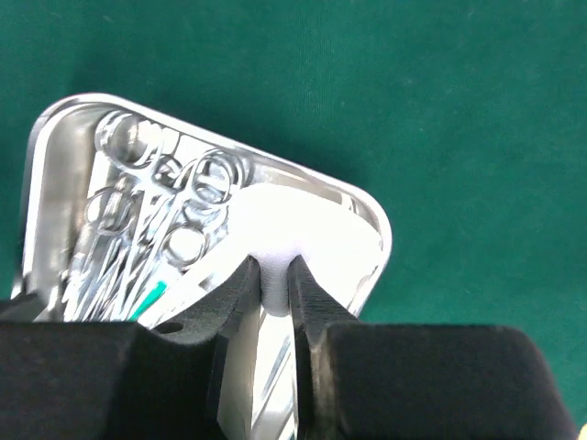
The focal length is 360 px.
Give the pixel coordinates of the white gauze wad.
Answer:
(285,220)

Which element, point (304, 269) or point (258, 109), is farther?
point (258, 109)

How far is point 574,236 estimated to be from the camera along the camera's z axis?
214mm

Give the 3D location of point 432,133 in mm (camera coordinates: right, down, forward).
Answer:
(76, -45, 191)

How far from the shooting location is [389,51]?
6.94 inches

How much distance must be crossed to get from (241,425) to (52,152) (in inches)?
6.07

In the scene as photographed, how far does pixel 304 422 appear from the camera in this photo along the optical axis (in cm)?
6.6

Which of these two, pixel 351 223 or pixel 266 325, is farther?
pixel 266 325

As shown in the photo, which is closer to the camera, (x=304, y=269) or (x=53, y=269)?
(x=304, y=269)

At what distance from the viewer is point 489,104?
0.612 ft

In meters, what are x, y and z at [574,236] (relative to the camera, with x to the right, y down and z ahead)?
(0.172, 0.011, 0.214)

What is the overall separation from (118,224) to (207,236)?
0.05 metres

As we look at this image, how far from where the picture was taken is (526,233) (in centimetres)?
21.2

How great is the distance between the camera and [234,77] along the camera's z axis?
0.585 feet

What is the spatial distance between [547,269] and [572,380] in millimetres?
104

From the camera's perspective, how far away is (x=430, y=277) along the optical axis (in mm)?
222

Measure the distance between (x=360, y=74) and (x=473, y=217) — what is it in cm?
10.6

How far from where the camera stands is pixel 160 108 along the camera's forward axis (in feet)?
0.60
